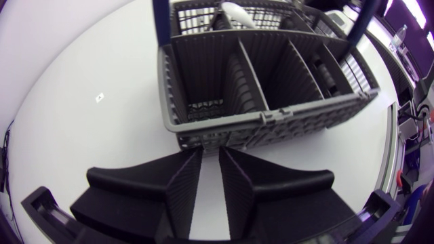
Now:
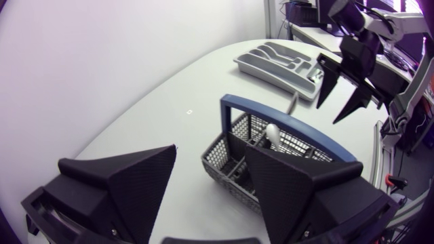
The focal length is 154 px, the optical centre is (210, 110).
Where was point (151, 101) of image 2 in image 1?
[120, 13]
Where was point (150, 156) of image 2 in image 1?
on the gripper
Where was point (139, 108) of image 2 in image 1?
[105, 21]
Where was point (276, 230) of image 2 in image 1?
on the gripper
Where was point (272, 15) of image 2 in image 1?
out of view
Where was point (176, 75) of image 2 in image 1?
out of view
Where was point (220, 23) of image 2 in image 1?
out of view
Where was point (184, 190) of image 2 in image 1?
[121, 121]
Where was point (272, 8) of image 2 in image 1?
out of view
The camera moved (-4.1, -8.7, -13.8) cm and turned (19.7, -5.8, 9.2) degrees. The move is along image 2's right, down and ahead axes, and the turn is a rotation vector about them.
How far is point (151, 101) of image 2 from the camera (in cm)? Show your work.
In image 1: (120, 13)
Lens distortion: too large to triangulate
Estimated depth ~ 61.3 cm
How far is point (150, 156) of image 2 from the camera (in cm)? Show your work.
In image 1: it moves with the camera, so can't triangulate
Estimated depth ~ 7.3 cm
